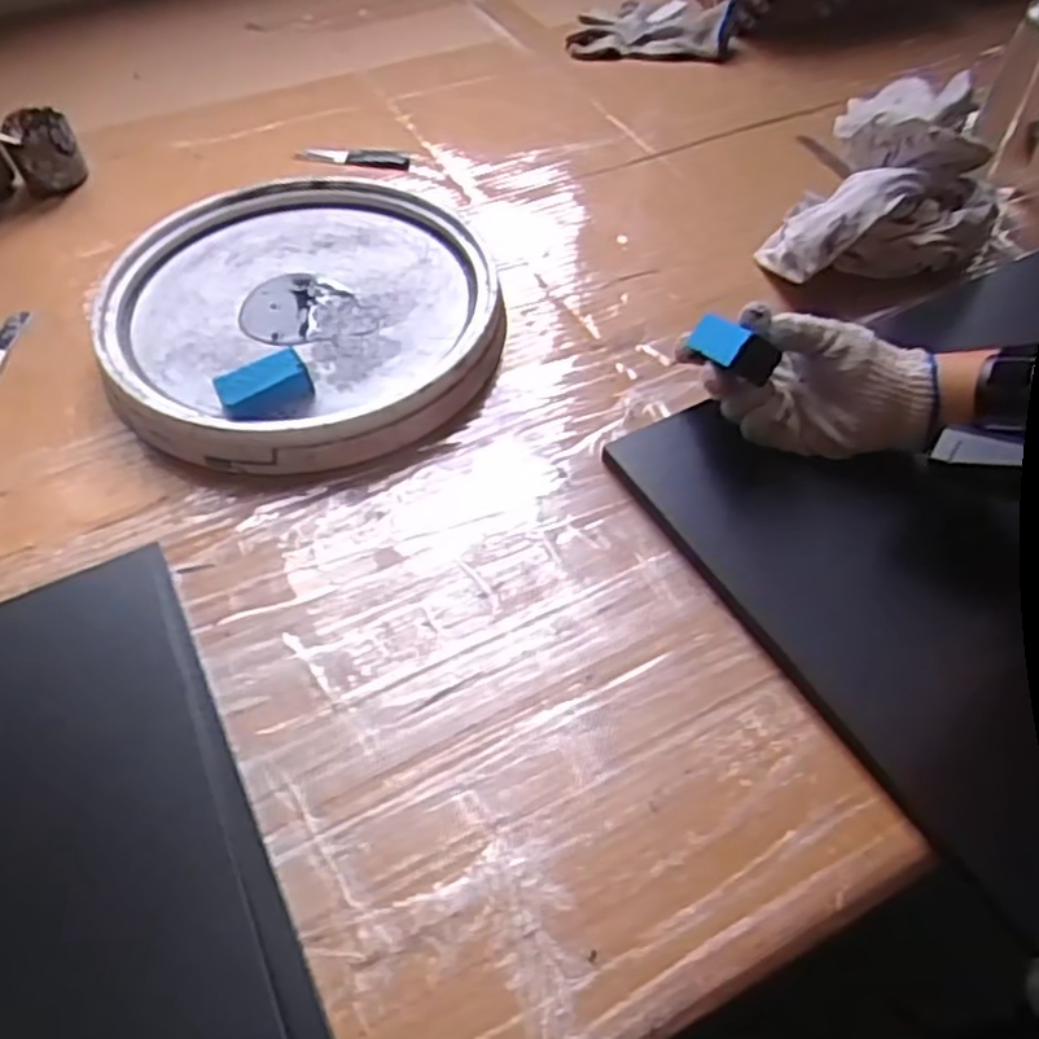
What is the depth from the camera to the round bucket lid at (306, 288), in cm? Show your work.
Opposite edges: (91, 326), (506, 326)
Real span across the line of sight: about 31.5 cm
Span in the image = 506 - 91 = 415 px
Focal length: about 870 px
Distance from the camera = focal length * real span / span in the image = 870 * 31.5 / 415 = 66.0 cm
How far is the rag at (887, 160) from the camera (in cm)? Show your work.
Opposite edges: (754, 252), (986, 250)
Real span across the line of sight: about 18.7 cm
Span in the image = sqrt((986 - 754)^2 + (252 - 250)^2) = 232 px
Distance from the camera = focal length * real span / span in the image = 870 * 18.7 / 232 = 70.1 cm
